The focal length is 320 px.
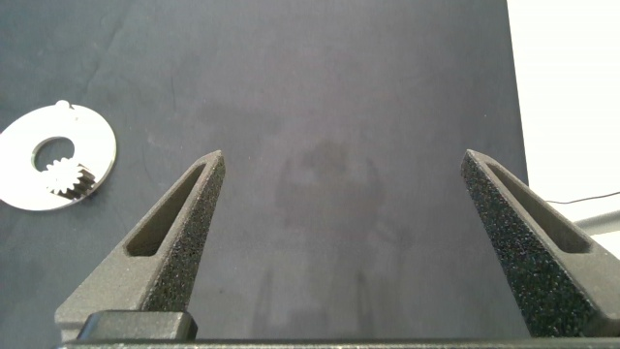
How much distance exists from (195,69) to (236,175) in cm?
17.2

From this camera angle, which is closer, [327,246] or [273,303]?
[273,303]

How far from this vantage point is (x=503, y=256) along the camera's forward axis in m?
0.098

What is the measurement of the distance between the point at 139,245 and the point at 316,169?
1.048 feet

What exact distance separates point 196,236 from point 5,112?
0.480 m

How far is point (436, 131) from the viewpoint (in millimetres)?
425

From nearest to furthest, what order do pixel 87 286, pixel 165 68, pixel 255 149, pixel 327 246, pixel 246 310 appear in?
pixel 87 286 < pixel 246 310 < pixel 327 246 < pixel 255 149 < pixel 165 68

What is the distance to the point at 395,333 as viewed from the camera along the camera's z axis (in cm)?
33.8

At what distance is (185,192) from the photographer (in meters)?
0.101

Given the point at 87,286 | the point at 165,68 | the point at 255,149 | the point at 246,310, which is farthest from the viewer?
the point at 165,68

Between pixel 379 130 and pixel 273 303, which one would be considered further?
pixel 379 130

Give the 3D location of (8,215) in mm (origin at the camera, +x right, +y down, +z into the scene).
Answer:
(-349, 46, 357)

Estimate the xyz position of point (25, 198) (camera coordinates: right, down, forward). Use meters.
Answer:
(-0.330, 0.027, 0.357)

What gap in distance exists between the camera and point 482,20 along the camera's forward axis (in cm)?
50.1

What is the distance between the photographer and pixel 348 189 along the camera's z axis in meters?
0.390

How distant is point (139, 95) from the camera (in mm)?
419

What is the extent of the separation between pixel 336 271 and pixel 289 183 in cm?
11.8

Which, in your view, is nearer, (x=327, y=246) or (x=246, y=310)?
(x=246, y=310)

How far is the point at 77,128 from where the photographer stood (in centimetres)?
39.1

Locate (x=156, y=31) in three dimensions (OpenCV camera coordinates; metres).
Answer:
(-0.231, -0.210, 0.456)

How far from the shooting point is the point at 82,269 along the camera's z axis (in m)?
0.342

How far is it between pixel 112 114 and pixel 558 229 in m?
0.469
